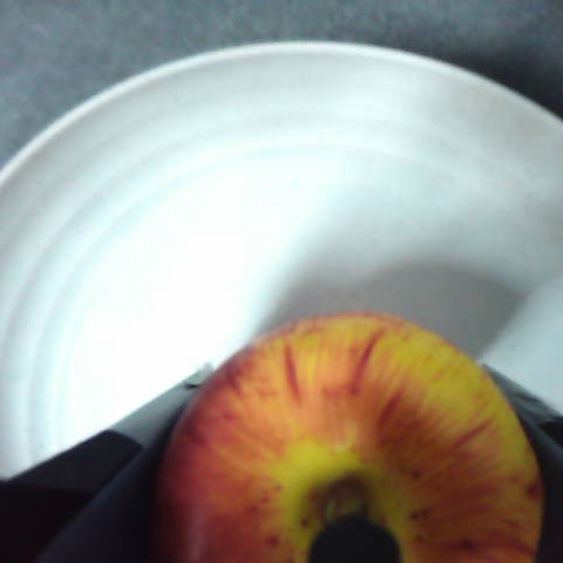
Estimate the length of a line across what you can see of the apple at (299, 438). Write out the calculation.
Real span: about 6.2 cm
Edges: (170, 438), (527, 438)
Apparent span = 527 - 170 = 357 px
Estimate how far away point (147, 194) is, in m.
0.140
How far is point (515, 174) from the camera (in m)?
0.122
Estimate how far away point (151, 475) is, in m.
0.096
